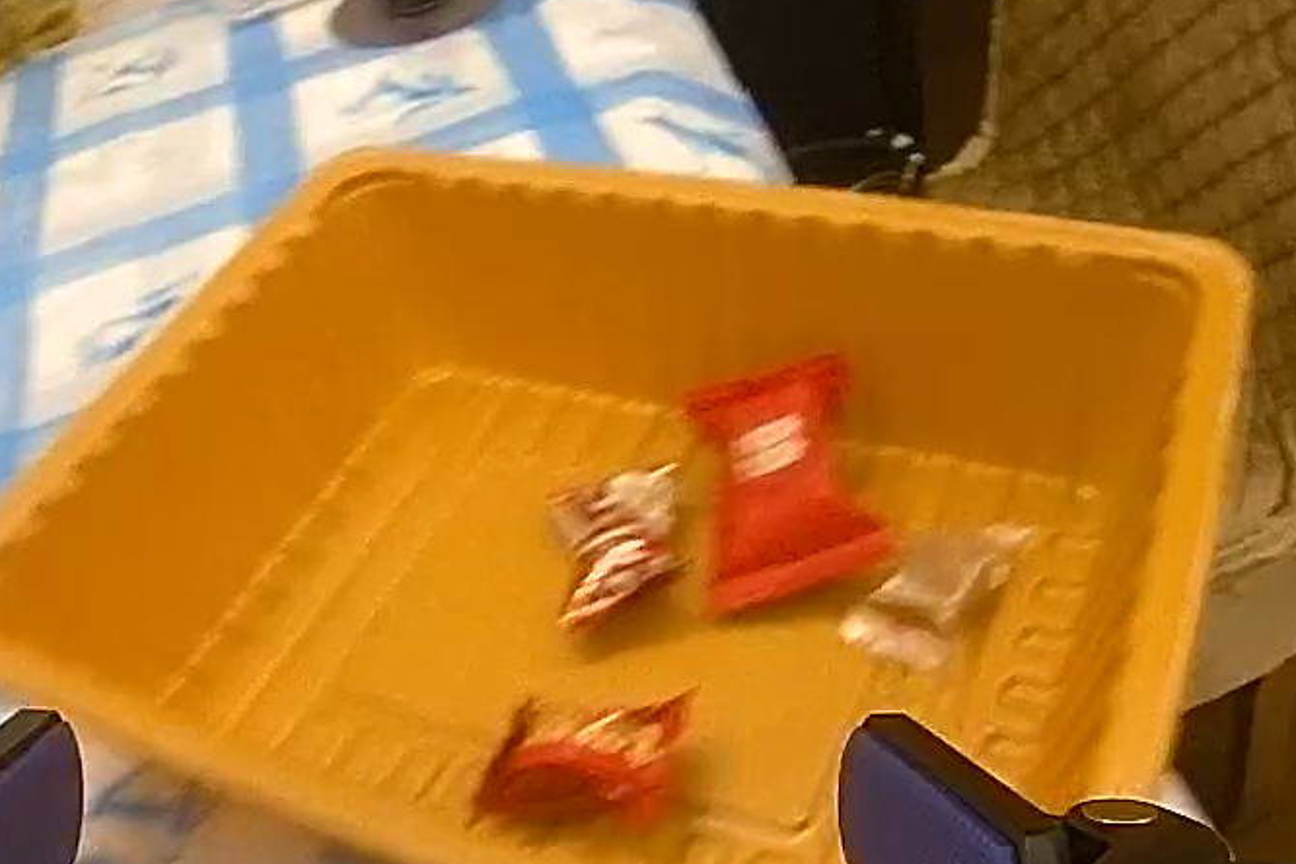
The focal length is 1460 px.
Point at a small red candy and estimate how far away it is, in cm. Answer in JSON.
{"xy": [580, 761], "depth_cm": 31.2}
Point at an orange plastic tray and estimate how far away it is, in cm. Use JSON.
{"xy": [154, 481], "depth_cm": 38.1}
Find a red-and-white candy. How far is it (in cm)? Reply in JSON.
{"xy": [617, 540], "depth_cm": 36.3}
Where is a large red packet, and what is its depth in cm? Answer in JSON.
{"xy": [775, 481], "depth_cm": 35.4}
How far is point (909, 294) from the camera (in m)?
0.363
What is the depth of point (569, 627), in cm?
36.7
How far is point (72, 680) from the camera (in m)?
0.302
